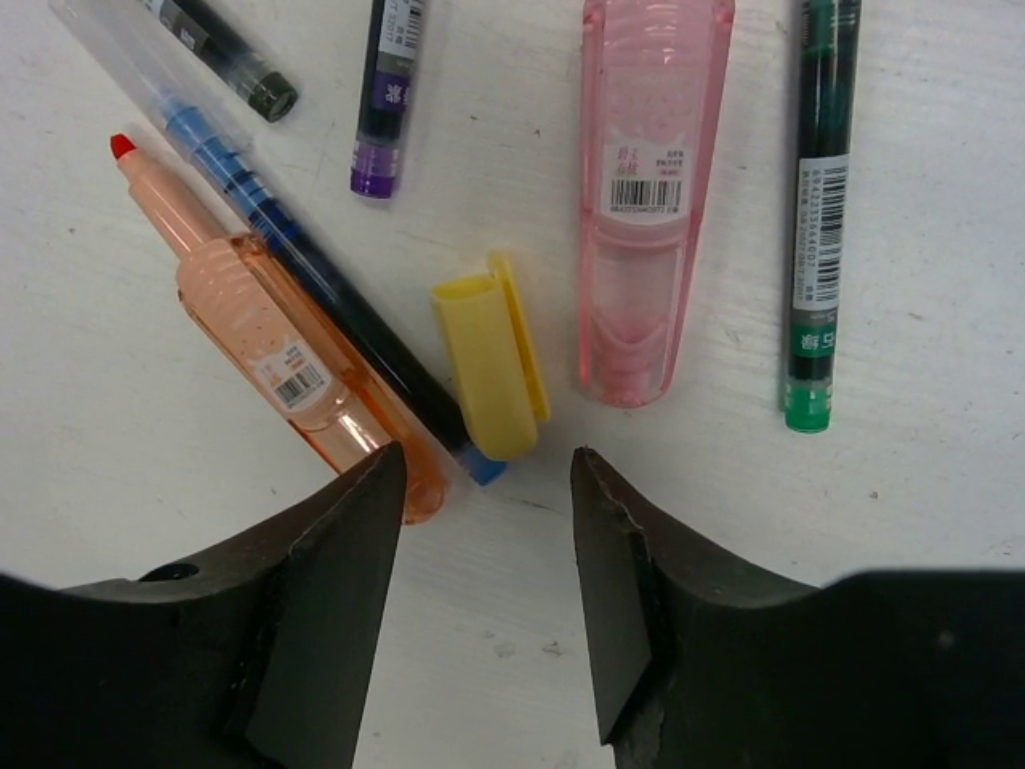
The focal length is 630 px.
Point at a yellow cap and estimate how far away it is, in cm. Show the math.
Position in the image: (478, 308)
Edges: (470, 278), (519, 455)
Span in pixels = √((519 − 470)² + (455 − 278)²) = 184 px
Physical span ≈ 4.1 cm
Depth = focal length × physical span / span in pixels = 630 × 4.1 / 184 = 14.0 cm
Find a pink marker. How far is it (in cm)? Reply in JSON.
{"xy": [652, 52], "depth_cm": 11.1}
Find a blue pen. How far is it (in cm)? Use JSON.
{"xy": [112, 31], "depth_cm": 13.8}
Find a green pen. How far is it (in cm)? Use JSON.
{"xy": [830, 23], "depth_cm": 10.8}
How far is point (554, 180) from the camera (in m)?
0.135
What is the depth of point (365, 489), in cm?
11.3
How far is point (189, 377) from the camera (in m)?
0.173
